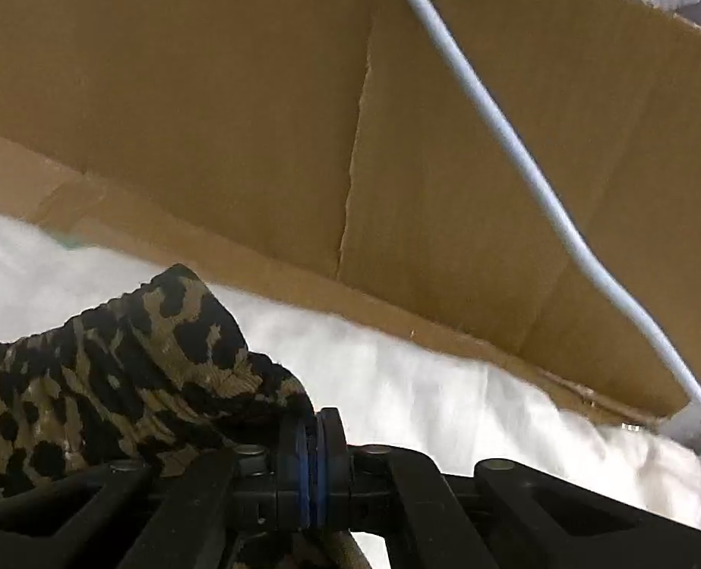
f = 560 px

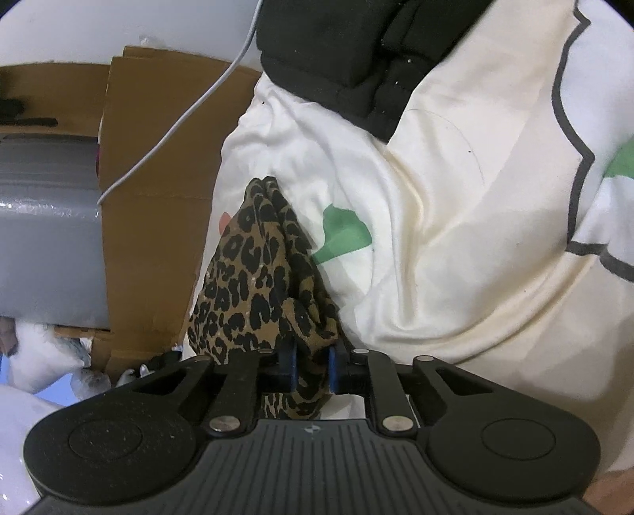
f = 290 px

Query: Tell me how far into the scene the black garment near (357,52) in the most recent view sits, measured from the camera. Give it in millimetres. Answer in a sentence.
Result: The black garment near (357,52) in the most recent view has a depth from the camera of 123 millimeters.
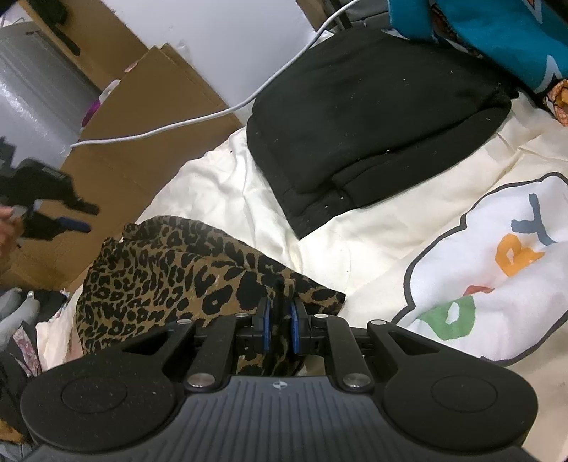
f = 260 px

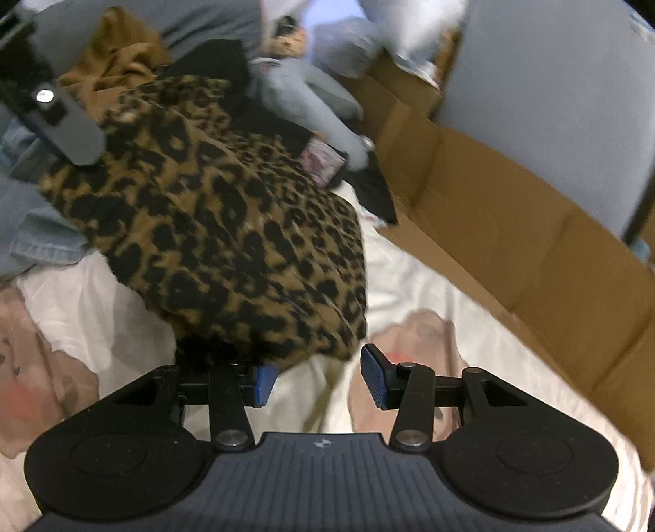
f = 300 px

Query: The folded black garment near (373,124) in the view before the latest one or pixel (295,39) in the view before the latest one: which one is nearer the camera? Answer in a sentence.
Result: Between pixel (295,39) in the view before the latest one and the folded black garment near (373,124) in the view before the latest one, the nearer to the camera turns out to be the folded black garment near (373,124) in the view before the latest one.
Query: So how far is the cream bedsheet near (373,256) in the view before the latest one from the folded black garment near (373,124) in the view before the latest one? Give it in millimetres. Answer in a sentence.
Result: The real-world distance between the cream bedsheet near (373,256) in the view before the latest one and the folded black garment near (373,124) in the view before the latest one is approximately 107 millimeters.
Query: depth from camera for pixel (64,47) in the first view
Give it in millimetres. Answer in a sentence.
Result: Along the camera's viewing axis, pixel (64,47) in the first view is 324 millimeters out.
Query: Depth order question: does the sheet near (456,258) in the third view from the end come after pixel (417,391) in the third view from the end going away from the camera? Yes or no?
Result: Yes.
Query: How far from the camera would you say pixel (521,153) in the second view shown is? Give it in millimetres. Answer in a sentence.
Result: The distance between the lens and pixel (521,153) in the second view shown is 79 millimeters.
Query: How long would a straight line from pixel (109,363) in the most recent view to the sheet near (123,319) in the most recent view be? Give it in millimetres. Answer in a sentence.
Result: The distance from pixel (109,363) in the most recent view to the sheet near (123,319) in the most recent view is 50 millimeters.
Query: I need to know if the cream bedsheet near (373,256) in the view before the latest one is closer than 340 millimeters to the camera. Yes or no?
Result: Yes.
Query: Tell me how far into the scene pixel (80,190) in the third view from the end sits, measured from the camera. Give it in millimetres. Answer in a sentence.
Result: Measured from the camera, pixel (80,190) in the third view from the end is 472 millimeters away.
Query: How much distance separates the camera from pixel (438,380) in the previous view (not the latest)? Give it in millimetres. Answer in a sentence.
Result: Looking through the camera, pixel (438,380) in the previous view (not the latest) is about 48 millimeters away.
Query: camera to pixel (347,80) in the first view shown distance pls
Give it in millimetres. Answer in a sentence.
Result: The depth of pixel (347,80) in the first view shown is 265 millimeters.
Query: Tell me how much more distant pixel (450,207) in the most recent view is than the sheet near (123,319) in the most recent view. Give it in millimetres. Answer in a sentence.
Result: Behind the sheet near (123,319) in the most recent view, at a greater camera distance, sits pixel (450,207) in the most recent view, by 295 millimeters.
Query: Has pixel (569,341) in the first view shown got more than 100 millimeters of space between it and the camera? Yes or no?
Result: Yes.
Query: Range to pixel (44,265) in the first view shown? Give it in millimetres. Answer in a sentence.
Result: The depth of pixel (44,265) in the first view shown is 286 millimeters.
